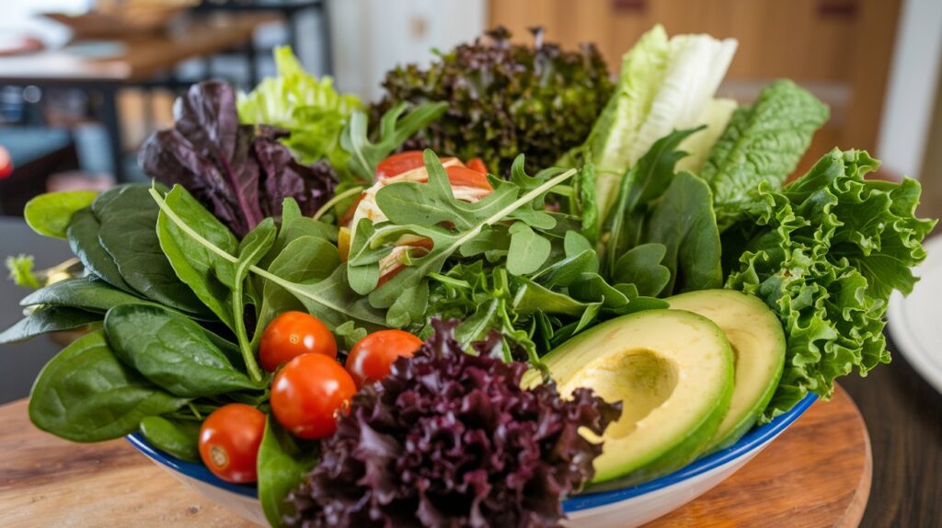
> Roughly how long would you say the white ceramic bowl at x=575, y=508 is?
256 millimeters
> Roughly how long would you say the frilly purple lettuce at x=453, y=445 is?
118 millimeters
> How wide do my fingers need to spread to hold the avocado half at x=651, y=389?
66 millimeters
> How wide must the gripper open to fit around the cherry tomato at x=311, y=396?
29 millimeters
